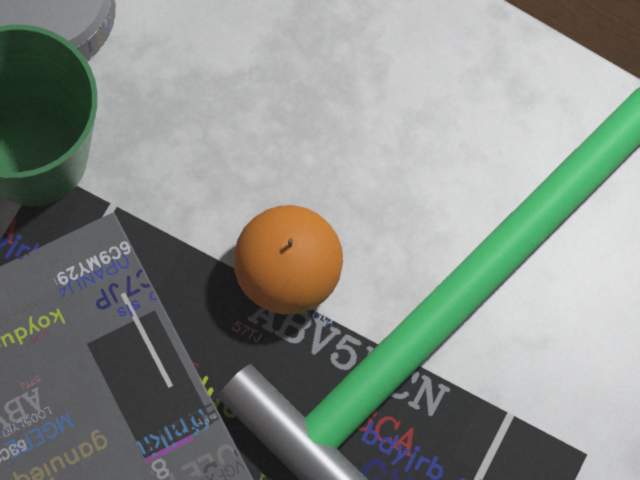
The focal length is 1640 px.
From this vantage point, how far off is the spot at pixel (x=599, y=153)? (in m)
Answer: 0.958 m.
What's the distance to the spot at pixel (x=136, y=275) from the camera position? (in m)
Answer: 0.924 m.
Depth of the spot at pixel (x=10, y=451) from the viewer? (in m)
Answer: 0.892 m.
